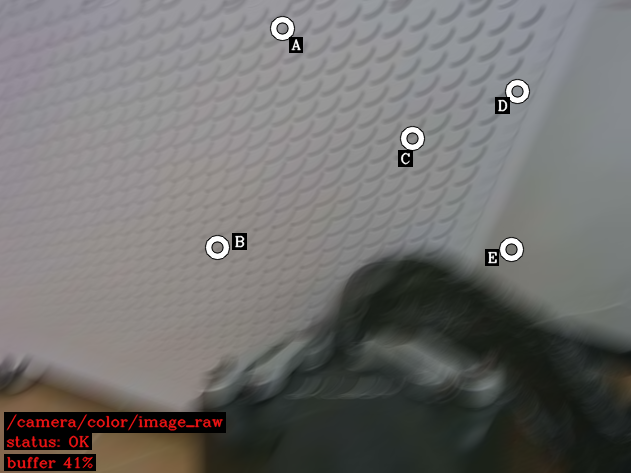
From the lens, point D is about 295 mm away.
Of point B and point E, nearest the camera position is point B.
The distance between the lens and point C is 324 mm.
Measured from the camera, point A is 305 mm away.
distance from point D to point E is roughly 622 mm
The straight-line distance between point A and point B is 216 mm.
